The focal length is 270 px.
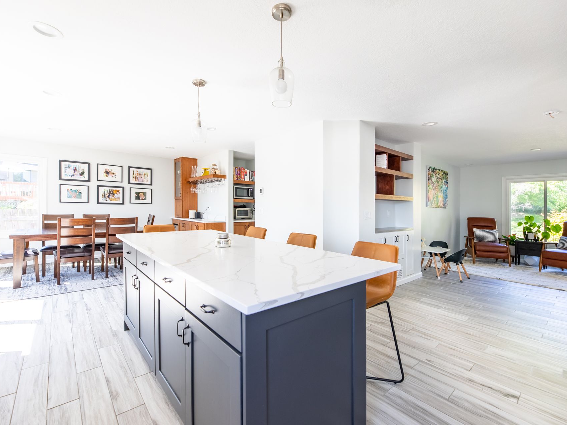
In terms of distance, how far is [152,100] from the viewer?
2.91 m

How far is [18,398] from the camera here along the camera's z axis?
1.56m

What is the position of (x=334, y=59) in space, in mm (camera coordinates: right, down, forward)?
(391, -1186, 2106)

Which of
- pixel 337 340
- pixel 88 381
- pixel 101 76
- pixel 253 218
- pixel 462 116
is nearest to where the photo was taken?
pixel 337 340

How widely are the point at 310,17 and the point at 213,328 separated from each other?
1787 mm

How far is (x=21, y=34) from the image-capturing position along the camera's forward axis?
1762mm

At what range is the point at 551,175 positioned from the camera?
20.7 feet

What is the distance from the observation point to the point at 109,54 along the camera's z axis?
2.01 metres

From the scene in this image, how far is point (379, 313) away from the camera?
9.81 ft

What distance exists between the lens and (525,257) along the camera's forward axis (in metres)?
6.46

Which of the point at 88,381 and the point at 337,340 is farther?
the point at 88,381

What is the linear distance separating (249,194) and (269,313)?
5.03 metres

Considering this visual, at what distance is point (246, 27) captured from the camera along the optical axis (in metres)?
1.73

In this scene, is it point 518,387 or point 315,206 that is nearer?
point 518,387

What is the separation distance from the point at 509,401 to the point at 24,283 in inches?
216

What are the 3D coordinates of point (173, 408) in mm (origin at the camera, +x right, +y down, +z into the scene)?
(-635, 1123, 1535)

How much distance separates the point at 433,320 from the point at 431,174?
162 inches

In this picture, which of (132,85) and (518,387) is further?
(132,85)

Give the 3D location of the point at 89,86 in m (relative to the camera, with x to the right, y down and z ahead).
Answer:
(-1.87, -1.21, 2.57)

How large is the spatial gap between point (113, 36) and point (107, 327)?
242cm

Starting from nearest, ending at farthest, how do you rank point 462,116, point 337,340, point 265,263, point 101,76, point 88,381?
point 337,340 < point 265,263 < point 88,381 < point 101,76 < point 462,116

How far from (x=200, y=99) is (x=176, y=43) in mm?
1026

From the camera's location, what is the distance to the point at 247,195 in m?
5.82
